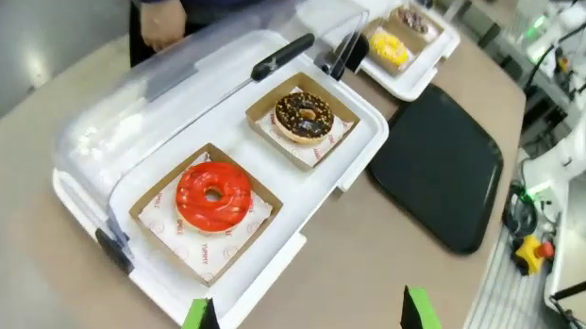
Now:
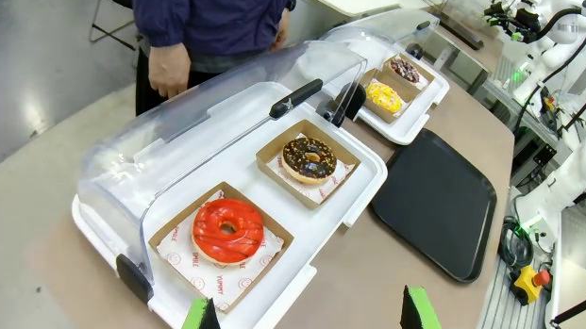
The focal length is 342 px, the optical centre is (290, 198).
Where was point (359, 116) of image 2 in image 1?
[361, 68]
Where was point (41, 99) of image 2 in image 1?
[37, 53]
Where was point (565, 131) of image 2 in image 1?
[578, 95]
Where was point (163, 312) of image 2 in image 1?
[145, 285]
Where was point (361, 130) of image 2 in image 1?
[364, 84]
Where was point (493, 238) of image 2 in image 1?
[498, 206]
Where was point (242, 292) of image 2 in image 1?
[228, 262]
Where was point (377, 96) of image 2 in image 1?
[382, 47]
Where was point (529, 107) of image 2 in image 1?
[542, 67]
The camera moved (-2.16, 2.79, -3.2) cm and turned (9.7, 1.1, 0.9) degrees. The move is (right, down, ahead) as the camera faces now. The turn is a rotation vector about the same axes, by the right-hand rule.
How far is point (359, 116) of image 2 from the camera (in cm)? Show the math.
In image 1: (361, 68)
Lens distortion: too large to triangulate
Estimated depth: about 69.7 cm
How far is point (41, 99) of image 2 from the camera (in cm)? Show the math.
In image 1: (37, 53)
Lens distortion: too large to triangulate
Estimated depth: about 144.9 cm
